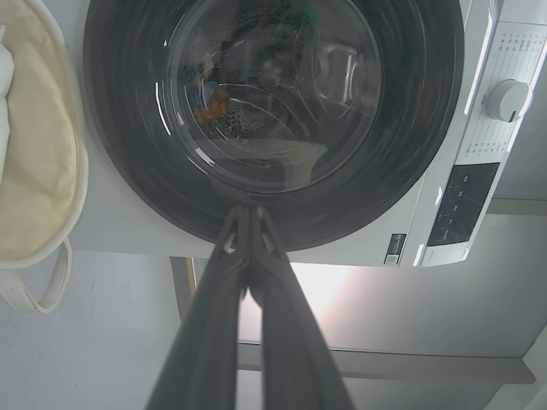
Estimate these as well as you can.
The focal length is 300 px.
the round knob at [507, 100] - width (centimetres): 4.2
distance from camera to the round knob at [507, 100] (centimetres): 35.6
